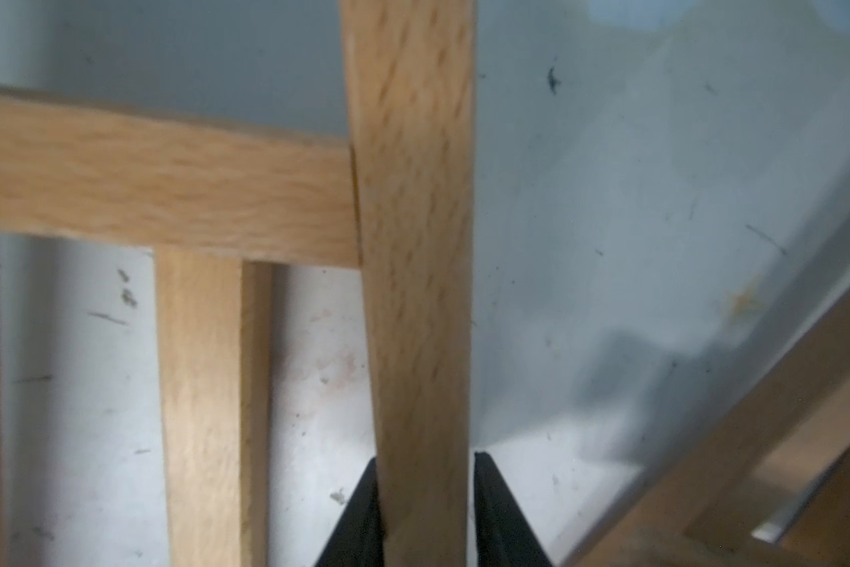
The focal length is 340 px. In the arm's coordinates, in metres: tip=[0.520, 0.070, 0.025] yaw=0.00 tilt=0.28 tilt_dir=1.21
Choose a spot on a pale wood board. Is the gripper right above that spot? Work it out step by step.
Pale wood board: pixel (40, 167)
Spot straight below the gripper: (421, 449)
Error right in the image ≈ -0.065 m
Error up in the image ≈ 0.073 m
Image right, in the arm's axes = (cos(yaw), sin(yaw)) = (cos(0.00), sin(0.00)) = (1.000, 0.000)
Image up, in the arm's axes = (-sin(yaw), cos(yaw)) = (0.000, 1.000)
Move = error right × image right + error up × image up = -0.065 × (1.000, 0.000) + 0.073 × (0.000, 1.000) = (-0.065, 0.073) m
Target = tip + move = (0.520, 0.070) + (-0.065, 0.073) = (0.455, 0.143) m
Distance to move = √((-0.065)² + 0.073²) = 0.098 m
Lined up (within 0.02 m)? 0.098 ≥ 0.02, so no
